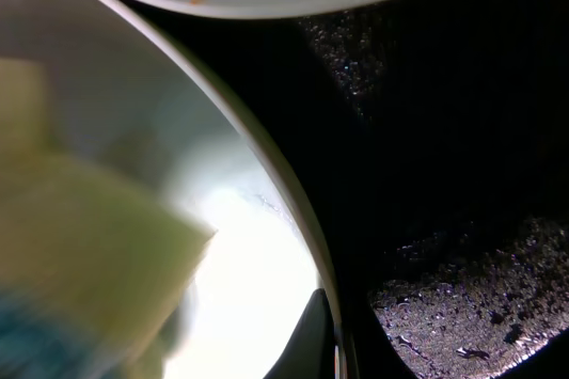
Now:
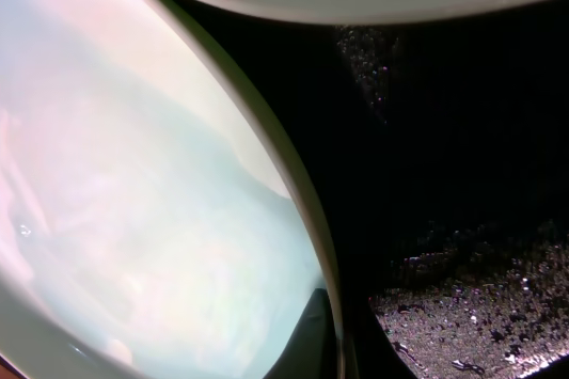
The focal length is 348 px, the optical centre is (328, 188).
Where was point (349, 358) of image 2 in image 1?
on the gripper
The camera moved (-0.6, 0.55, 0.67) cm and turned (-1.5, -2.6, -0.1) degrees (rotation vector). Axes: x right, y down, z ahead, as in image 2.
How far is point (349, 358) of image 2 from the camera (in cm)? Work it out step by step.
Same point in image 1: it moves with the camera, so can't triangulate
Estimated depth ≈ 6.2 cm
